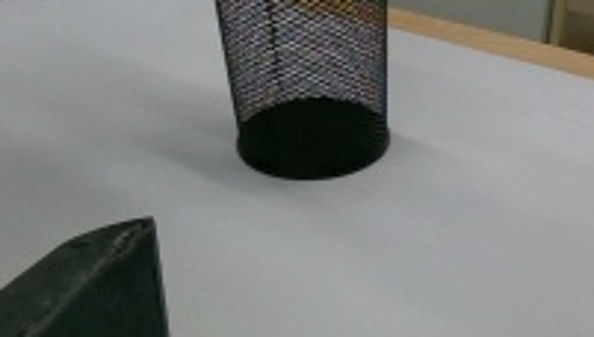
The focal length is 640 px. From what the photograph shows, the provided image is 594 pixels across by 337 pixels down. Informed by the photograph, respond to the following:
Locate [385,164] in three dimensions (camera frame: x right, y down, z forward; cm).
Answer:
(4.7, -0.2, 33.6)

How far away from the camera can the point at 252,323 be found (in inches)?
9.63

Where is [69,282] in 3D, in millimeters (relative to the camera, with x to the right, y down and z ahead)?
(-25, 13, 76)

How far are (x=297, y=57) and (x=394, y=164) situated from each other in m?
0.079

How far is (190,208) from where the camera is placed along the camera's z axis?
1.037ft

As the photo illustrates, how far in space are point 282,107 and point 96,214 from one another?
0.099 m

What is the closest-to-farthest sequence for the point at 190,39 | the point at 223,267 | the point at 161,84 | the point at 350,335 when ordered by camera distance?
the point at 350,335 < the point at 223,267 < the point at 161,84 < the point at 190,39

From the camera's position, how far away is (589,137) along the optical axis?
1.125ft

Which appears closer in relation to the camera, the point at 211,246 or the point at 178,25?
the point at 211,246

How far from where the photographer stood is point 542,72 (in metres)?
0.422

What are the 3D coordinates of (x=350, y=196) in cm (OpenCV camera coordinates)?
(2.7, 1.4, 31.3)

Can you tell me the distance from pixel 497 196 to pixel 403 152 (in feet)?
0.208

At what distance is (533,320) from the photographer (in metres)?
0.230

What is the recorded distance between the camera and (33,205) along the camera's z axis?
1.077 feet

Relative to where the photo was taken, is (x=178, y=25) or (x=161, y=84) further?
(x=178, y=25)

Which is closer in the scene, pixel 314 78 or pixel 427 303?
pixel 427 303

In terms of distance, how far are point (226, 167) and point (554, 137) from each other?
0.593ft

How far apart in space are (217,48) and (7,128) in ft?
0.514

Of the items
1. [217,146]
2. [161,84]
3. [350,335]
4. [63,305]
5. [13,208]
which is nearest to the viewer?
[63,305]

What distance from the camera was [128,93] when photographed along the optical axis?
43.4 centimetres

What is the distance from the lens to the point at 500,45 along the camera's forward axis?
51.2 cm

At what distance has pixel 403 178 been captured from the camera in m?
0.323

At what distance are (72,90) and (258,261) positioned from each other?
229 mm
